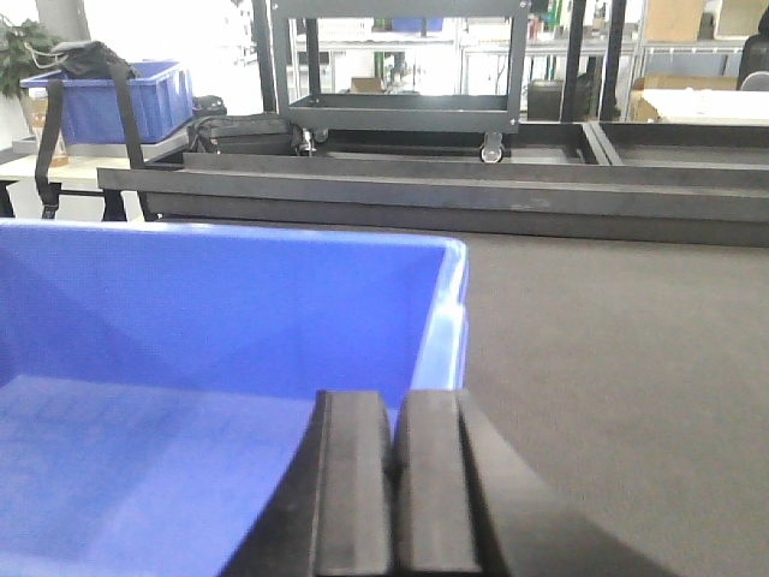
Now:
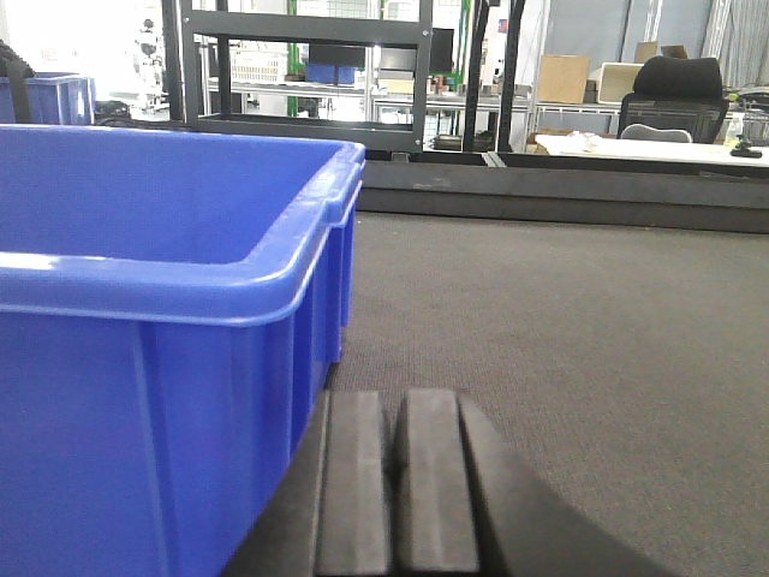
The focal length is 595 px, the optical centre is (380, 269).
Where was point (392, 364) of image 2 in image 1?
hidden
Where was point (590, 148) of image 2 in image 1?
[707, 110]
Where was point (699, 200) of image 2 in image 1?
out of view
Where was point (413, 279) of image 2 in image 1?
[514, 336]
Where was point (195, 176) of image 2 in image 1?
[299, 272]
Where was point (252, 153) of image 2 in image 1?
[355, 252]
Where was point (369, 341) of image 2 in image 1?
hidden
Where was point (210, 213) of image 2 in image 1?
[315, 306]
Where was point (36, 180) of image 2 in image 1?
[154, 276]
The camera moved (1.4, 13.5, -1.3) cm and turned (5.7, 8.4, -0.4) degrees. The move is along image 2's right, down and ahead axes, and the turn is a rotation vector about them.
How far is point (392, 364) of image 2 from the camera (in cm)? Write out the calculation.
Same point in image 1: hidden, so can't triangulate
Depth ≈ 50.0 cm
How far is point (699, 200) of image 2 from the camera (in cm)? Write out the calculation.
Same point in image 1: out of view, so can't triangulate
Depth ≈ 96.4 cm
